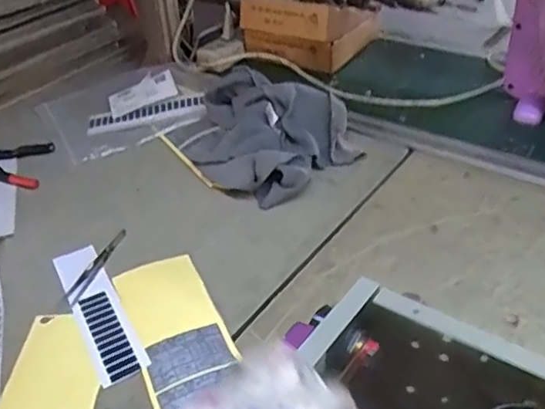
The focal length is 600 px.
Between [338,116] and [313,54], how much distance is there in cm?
24.0

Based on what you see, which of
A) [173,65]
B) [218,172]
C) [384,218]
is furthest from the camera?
[173,65]

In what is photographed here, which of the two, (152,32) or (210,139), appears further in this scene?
(152,32)

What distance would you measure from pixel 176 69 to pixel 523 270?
0.625 m

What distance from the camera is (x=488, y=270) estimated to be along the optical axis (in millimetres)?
610

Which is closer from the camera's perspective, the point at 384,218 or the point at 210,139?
the point at 384,218

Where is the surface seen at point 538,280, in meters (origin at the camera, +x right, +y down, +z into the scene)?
(0.267, 0.076, 0.596)

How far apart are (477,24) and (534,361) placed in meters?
0.982

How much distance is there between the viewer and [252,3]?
3.405 feet

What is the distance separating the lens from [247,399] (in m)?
0.238

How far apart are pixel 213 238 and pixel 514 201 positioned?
1.171 feet

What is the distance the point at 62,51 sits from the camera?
3.387 feet

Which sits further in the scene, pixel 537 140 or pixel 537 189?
pixel 537 140

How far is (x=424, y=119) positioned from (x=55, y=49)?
62.3cm

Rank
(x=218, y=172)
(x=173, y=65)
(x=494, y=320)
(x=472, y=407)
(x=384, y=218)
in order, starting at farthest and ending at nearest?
1. (x=173, y=65)
2. (x=218, y=172)
3. (x=384, y=218)
4. (x=494, y=320)
5. (x=472, y=407)

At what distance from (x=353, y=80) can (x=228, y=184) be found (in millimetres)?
369

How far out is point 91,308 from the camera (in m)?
0.600

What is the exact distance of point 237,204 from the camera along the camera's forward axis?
0.727m

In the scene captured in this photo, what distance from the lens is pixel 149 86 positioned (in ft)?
3.118

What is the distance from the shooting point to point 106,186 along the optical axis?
2.542 feet

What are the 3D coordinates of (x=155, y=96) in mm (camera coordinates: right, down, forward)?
(-184, -169, 940)

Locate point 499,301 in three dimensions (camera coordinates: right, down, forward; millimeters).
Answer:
(220, 94, 576)

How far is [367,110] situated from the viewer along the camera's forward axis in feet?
2.891
